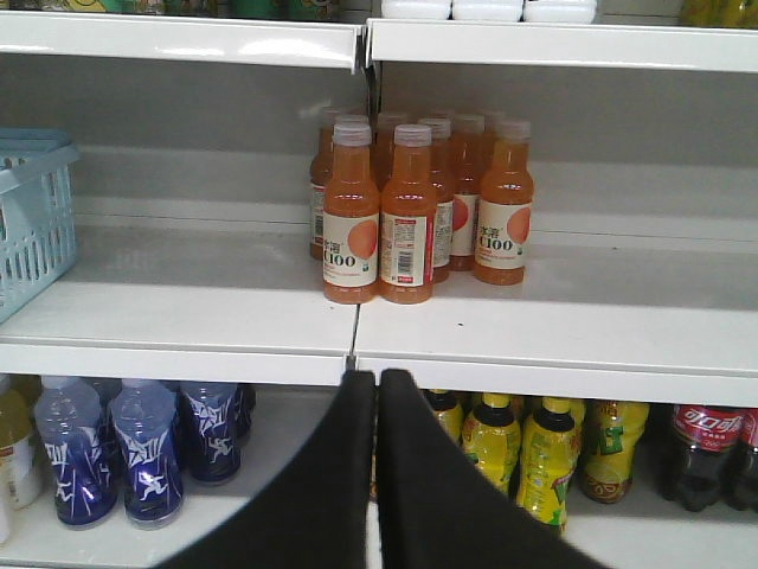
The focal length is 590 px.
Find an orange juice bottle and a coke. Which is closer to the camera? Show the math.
Orange juice bottle: at (351, 202), depth ≈ 62.3 cm
Coke: at (704, 432), depth ≈ 73.5 cm
Depths: 62.3 < 73.5
Closer: orange juice bottle
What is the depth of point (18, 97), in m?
0.82
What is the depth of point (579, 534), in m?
0.74
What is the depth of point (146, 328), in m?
0.60
